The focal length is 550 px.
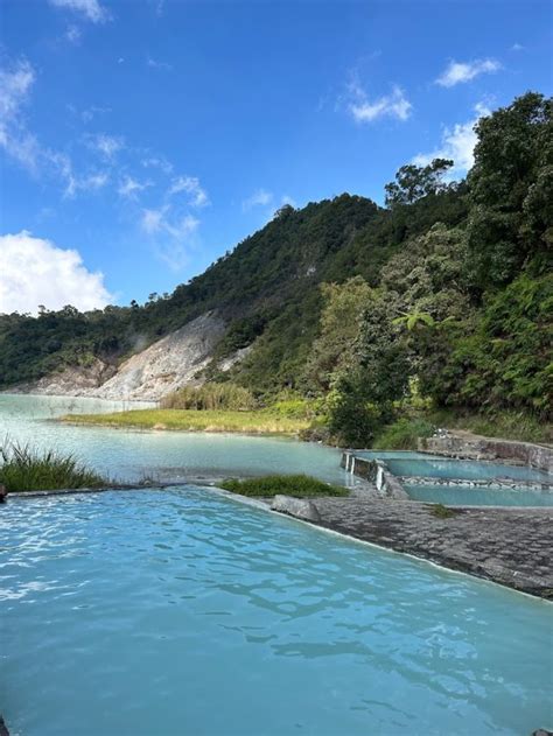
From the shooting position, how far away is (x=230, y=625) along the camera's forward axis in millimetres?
4418

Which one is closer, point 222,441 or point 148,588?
point 148,588

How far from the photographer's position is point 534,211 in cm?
2053

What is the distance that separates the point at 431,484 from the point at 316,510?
5.38 meters

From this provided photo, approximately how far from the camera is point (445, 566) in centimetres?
586

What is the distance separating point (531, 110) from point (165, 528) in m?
23.4

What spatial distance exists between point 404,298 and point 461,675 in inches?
1254

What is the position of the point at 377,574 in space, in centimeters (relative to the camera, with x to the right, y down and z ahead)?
(103, 210, 564)

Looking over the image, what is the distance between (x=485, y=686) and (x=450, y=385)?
18.5 m

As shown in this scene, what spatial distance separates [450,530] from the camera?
7199 millimetres

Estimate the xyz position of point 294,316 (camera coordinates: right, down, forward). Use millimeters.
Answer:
(2214, -6284, 67812)

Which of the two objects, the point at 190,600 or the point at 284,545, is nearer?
the point at 190,600

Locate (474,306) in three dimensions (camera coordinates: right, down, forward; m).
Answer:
(10.08, -3.15, 28.25)

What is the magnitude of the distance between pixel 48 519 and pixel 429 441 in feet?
46.5

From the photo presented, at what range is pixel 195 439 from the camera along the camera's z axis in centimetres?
2652

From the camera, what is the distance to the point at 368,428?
23703 millimetres

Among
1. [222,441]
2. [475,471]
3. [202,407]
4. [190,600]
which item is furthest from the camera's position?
[202,407]

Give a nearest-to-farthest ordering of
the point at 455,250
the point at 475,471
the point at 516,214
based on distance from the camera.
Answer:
the point at 475,471 < the point at 516,214 < the point at 455,250

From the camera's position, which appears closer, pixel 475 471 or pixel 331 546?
pixel 331 546

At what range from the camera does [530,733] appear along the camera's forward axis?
10.1 feet

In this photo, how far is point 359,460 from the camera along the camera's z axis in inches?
648

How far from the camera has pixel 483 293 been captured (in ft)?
85.9

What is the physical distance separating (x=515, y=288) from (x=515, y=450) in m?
7.88
